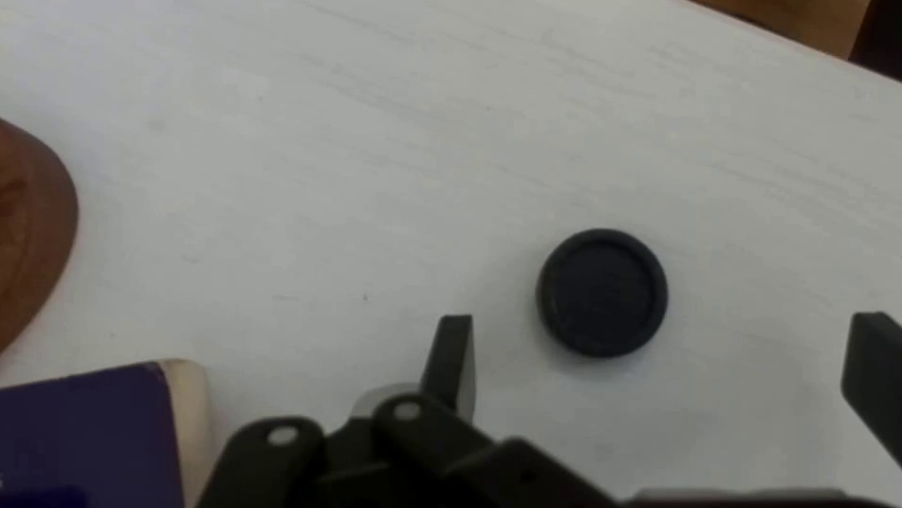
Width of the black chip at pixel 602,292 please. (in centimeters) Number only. 3.2
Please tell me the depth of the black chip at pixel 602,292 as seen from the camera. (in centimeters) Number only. 16.7
